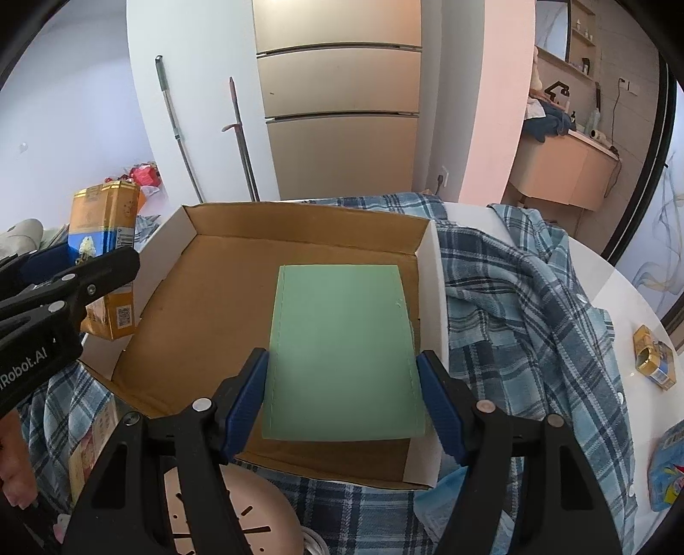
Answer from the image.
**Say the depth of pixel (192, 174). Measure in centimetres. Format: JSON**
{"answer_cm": 136.7}

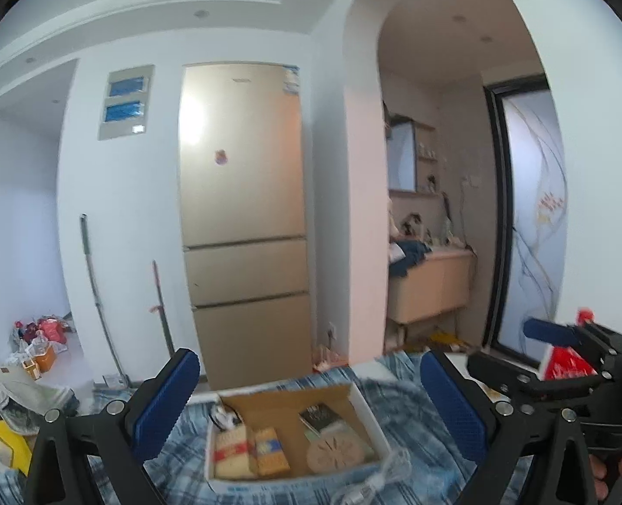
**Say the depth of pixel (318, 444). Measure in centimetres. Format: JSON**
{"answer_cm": 30.9}

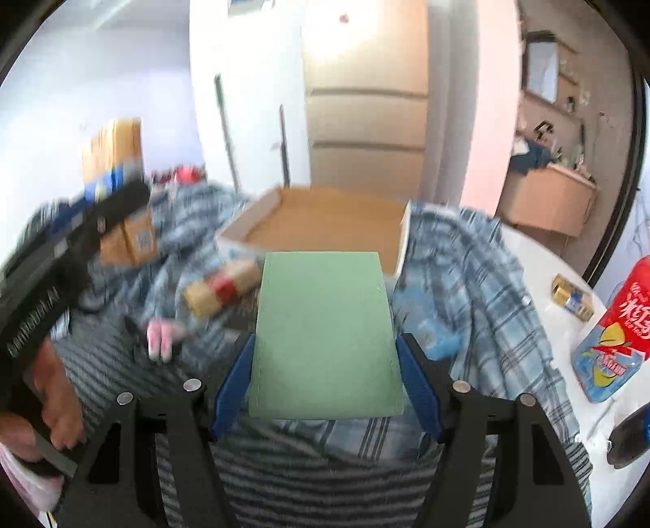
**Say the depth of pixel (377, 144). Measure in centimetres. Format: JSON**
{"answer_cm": 97.6}

